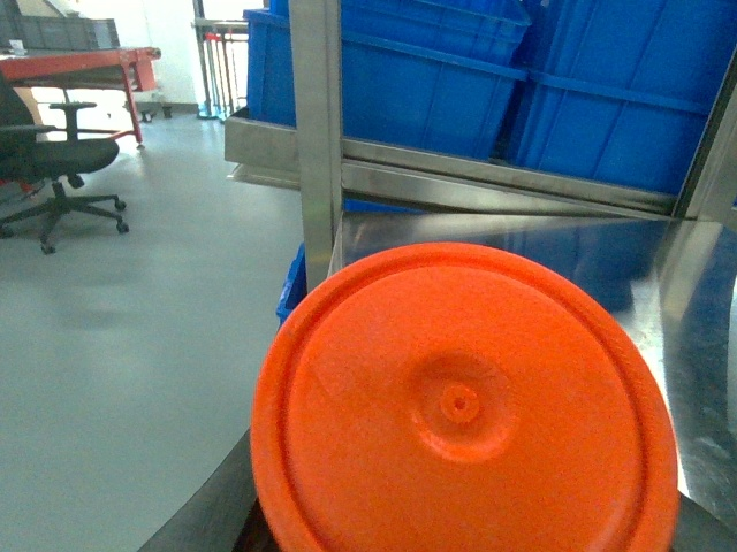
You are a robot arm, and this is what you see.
The spot at pixel (250, 492) — depth? Answer: Approximately 6.7cm.
What distance is the spot at pixel (468, 55) from the camera at? Answer: That's 76.9cm.
Could you estimate how far the spot at pixel (432, 251) is from the camera? Answer: It's about 6.8cm away.
What's the distance to the spot at pixel (519, 450) from the camera position? Answer: Looks like 6.5cm.
Distance of the spot at pixel (519, 450) relative to the spot at pixel (250, 492)? Answer: The distance is about 3.9cm.
In this picture, how far from the camera is the spot at pixel (523, 326)? Answer: Close to 6.5cm.
